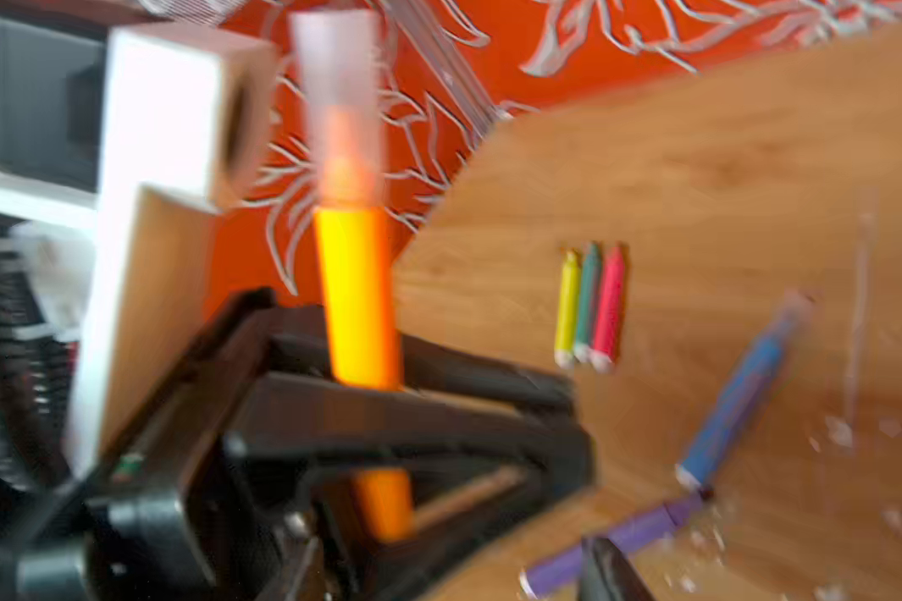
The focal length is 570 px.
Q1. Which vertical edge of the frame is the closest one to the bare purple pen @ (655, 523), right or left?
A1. Right

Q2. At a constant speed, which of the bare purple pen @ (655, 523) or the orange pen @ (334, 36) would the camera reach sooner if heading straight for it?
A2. The orange pen

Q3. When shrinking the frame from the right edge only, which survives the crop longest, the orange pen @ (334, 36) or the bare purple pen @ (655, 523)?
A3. The orange pen

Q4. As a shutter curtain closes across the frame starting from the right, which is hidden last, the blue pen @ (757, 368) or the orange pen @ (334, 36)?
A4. The orange pen

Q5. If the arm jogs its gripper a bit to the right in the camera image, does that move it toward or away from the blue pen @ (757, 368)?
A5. Toward

